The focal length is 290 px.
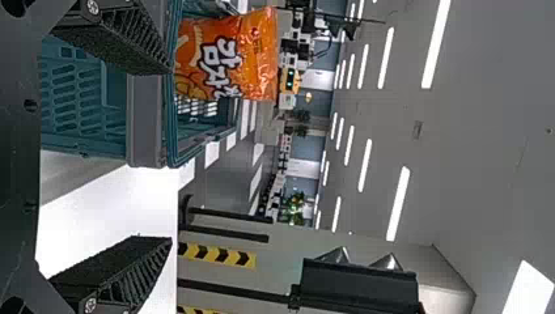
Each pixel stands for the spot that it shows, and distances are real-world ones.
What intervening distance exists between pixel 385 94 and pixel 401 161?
6.293 feet

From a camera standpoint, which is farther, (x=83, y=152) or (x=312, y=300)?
(x=312, y=300)

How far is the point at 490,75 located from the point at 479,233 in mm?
1447

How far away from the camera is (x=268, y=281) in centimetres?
253.5

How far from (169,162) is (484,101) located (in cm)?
315.7

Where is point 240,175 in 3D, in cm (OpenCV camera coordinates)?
(-72.3, 39.2, 550.4)

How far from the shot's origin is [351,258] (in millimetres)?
2754

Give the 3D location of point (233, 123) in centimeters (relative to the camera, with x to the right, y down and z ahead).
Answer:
(-8.4, -6.2, 54.5)

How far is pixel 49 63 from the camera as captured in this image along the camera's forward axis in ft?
0.912

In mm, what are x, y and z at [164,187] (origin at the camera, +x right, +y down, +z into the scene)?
(-254, 72, 635)

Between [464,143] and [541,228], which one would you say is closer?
[541,228]

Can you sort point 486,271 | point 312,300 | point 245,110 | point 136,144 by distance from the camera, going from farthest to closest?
1. point 245,110
2. point 486,271
3. point 312,300
4. point 136,144

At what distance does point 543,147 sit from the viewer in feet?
6.349

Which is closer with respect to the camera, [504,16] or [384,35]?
[504,16]

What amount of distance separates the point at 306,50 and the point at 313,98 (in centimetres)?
217.6

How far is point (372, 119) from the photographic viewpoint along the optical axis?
6.465 m

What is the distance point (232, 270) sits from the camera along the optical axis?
2.556 metres

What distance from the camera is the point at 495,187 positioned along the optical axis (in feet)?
7.656

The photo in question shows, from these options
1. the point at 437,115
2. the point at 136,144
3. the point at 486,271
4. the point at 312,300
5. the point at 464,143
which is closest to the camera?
the point at 136,144

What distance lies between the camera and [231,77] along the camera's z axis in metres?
0.459

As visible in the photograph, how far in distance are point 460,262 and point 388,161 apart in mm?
2577

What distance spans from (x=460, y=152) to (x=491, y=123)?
47.8 cm

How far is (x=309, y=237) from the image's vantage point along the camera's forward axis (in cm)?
306.1
